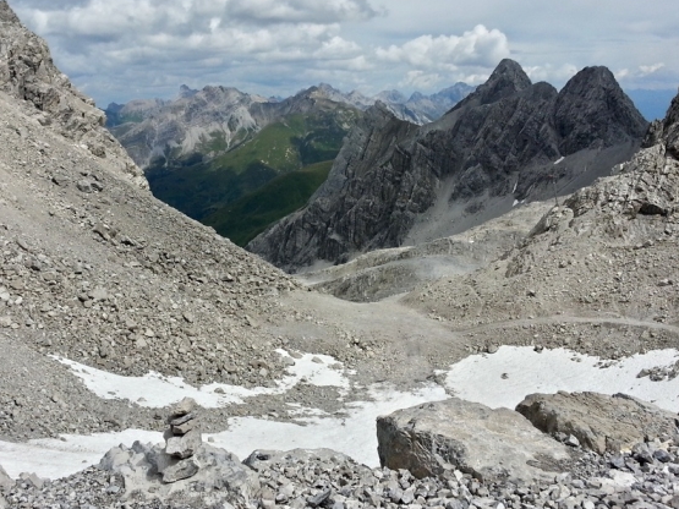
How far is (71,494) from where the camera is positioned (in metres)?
13.5

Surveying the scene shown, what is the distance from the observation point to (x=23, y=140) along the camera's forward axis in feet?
142

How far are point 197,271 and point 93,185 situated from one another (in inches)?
397

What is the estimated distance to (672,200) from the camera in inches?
1970

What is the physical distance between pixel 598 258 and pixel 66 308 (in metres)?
34.9

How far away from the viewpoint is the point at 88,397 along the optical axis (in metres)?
24.4

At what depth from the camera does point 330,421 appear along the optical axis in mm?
29190

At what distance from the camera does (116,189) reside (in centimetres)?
4294

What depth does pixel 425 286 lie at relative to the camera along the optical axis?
51.3m

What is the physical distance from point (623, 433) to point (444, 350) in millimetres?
24604

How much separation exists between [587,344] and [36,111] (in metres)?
44.5

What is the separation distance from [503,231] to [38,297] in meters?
61.1

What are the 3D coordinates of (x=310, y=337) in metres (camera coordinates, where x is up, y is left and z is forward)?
(-5.11, 1.84, 38.59)

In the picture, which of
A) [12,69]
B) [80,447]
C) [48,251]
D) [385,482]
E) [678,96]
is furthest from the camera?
[678,96]

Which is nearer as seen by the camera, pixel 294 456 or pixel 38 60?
pixel 294 456

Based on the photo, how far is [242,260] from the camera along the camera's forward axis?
42.9 m

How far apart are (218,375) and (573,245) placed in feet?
95.7

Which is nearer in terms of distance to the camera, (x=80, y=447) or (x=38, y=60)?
(x=80, y=447)

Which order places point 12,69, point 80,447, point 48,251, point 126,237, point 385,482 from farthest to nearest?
point 12,69, point 126,237, point 48,251, point 80,447, point 385,482

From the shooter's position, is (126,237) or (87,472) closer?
(87,472)

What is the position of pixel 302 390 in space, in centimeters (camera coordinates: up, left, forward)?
(-710, 193, 3245)

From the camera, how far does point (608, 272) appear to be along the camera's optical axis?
142ft

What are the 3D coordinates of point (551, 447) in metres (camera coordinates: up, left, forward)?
(-4.48, -4.90, 14.76)
